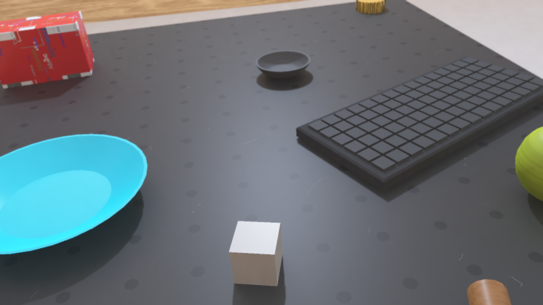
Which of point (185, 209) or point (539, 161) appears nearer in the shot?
point (539, 161)

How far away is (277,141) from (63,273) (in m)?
0.25

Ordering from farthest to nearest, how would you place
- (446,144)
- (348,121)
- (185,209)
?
(348,121), (446,144), (185,209)

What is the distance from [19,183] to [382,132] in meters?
0.37

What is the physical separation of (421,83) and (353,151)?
0.18m

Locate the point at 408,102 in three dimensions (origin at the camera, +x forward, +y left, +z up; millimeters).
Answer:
(534, -159, 58)

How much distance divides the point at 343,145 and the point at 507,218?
16.2cm

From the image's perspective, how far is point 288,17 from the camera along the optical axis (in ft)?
2.93

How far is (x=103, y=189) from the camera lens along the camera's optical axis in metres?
0.45

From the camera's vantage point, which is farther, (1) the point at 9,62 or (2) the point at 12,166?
(1) the point at 9,62

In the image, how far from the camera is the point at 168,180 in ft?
1.51

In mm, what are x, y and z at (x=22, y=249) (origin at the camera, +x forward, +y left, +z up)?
(357, 194, -75)

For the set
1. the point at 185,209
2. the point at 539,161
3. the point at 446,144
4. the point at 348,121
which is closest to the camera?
the point at 539,161

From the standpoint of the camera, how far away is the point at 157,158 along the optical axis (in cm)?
49.8

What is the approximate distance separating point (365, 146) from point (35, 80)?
51.5 centimetres

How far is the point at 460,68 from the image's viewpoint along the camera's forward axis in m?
0.60

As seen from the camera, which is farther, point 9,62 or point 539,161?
point 9,62

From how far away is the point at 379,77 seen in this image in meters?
0.64

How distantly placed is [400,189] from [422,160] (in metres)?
0.04

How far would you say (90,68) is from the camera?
71.1cm

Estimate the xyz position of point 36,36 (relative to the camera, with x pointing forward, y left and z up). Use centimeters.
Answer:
(65.9, 33.7, 16.7)

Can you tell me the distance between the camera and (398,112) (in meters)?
0.51

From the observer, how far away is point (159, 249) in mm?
380
